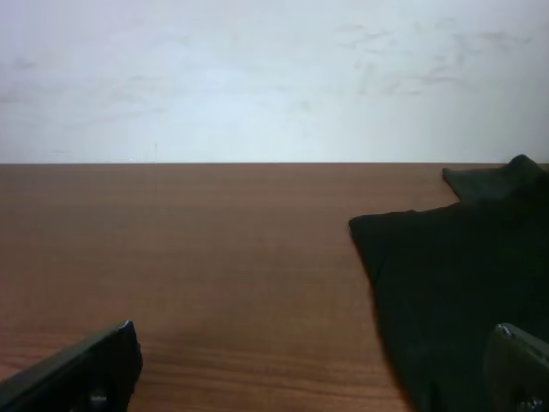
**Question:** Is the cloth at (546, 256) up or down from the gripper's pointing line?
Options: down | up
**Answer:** down

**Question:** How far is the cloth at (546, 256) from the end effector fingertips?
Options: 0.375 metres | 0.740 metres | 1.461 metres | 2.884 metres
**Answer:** 0.375 metres

